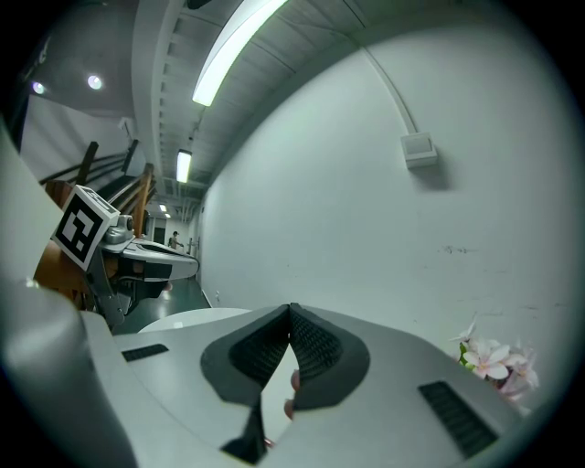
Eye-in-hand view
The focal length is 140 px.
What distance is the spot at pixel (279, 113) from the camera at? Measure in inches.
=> 34.6
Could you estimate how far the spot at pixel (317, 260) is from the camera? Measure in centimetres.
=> 51.1
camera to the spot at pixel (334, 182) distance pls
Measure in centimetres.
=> 48.8
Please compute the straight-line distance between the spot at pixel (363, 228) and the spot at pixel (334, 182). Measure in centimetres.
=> 21.0
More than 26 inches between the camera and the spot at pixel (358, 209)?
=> No
